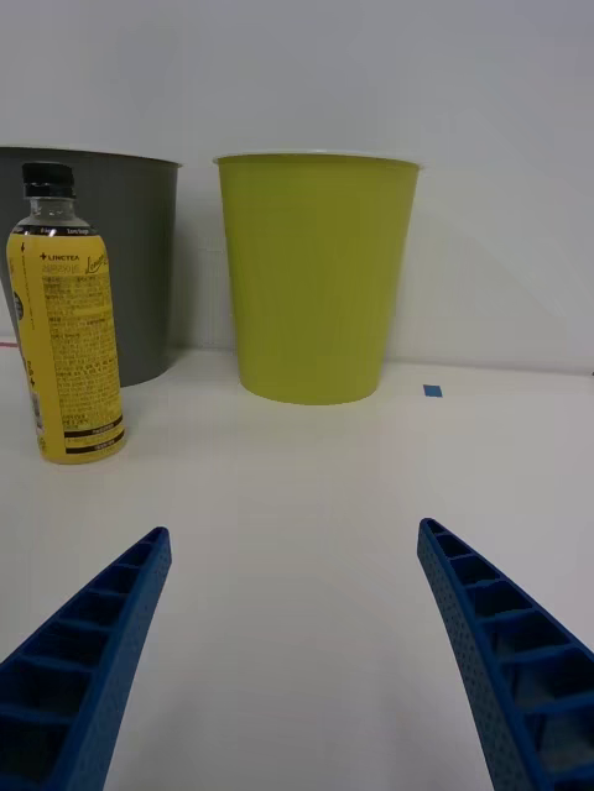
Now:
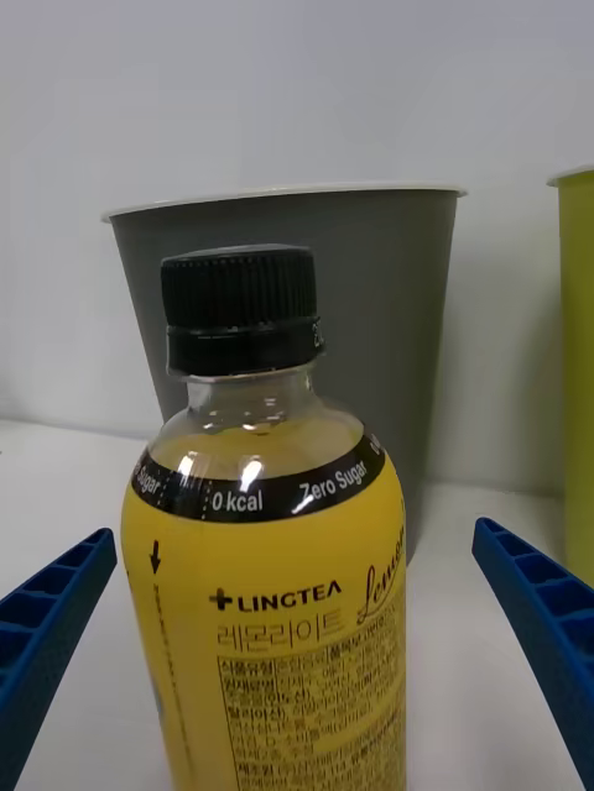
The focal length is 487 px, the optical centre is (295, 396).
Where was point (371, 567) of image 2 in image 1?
[89, 257]
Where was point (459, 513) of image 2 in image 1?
[193, 359]
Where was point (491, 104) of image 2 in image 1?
[204, 116]
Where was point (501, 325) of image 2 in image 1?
[217, 248]
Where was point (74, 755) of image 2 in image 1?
out of view
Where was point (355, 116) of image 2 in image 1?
[127, 107]
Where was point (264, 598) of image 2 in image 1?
[56, 256]
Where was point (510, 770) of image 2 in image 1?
[180, 419]
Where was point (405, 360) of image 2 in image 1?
[142, 246]
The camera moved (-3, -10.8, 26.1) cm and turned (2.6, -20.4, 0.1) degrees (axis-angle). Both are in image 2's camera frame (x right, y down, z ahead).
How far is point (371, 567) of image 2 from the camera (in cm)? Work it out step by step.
Match in image 1: (89, 257)
Lens distortion: small
Without the rotation = (89, 257) rotated by (-2.6, 20.4, -0.1) degrees = (274, 291)
Disparity in y = 291 - 567 = -276 px
Pixels from centre = 291 - 396 = -105 px
Depth = (focal length · move down - pixels from centre · move ahead) / disparity = (487 · (-10.8) - (-105) · 26.1) / (-276) = (-5259.6 - (-2740.5)) / (-276) = -2519.1 / (-276) = 9.1 cm
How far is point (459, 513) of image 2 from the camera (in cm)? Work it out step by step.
Match in image 1: (193, 359)
Lens distortion: small
Without the rotation = (193, 359) rotated by (-2.6, 20.4, -0.1) degrees = (368, 382)
Disparity in y = 382 - 513 = -131 px
Pixels from centre = 382 - 396 = -14 px
Depth = (focal length · move down - pixels from centre · move ahead) / disparity = (487 · (-10.8) - (-14) · 26.1) / (-131) = (-5259.6 - (-365.4)) / (-131) = -4894.2 / (-131) = 37.4 cm
